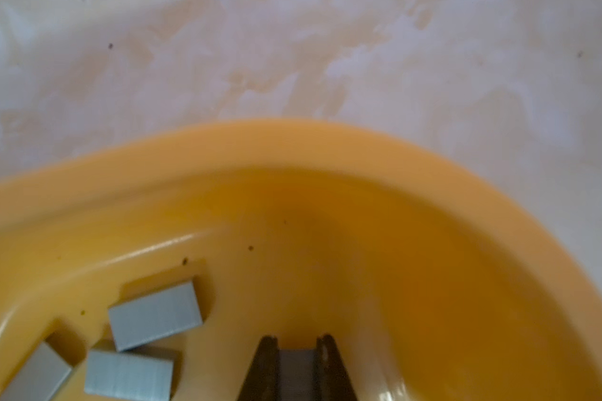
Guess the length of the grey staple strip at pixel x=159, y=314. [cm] Roughly 2.7 centimetres.
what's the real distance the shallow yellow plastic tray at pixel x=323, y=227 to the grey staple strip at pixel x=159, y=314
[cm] Roughly 5.6 centimetres.
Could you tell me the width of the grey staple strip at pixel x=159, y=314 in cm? Roughly 1.3 centimetres.
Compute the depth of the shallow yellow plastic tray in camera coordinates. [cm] Roughly 10.2 centimetres.
